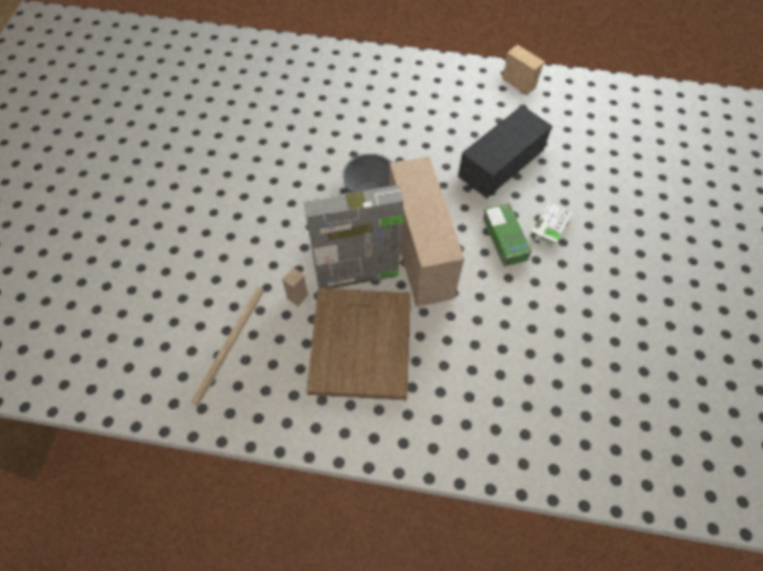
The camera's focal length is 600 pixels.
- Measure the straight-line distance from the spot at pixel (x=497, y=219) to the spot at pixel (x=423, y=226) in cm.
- 21.5cm.
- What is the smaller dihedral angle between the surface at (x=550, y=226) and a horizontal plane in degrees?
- 0 degrees.
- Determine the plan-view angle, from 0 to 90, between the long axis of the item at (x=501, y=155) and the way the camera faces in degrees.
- 45 degrees.
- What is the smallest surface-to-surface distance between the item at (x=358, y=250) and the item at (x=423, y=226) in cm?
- 1.6cm.
